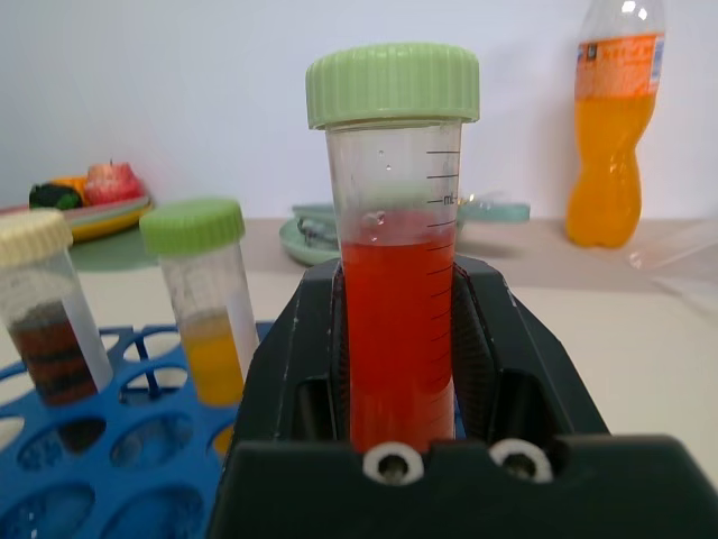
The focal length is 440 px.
Prompt: Let me know whether the surface at (451, 367) is farther from the camera than 0.14 metres.
Response: No

Prompt: distance camera the surface at (647, 454)
Answer in m. Digits only.
Response: 0.055

Prompt: Depth of the surface at (209, 363) from the viewer (m)? Digits only.
Response: 0.162

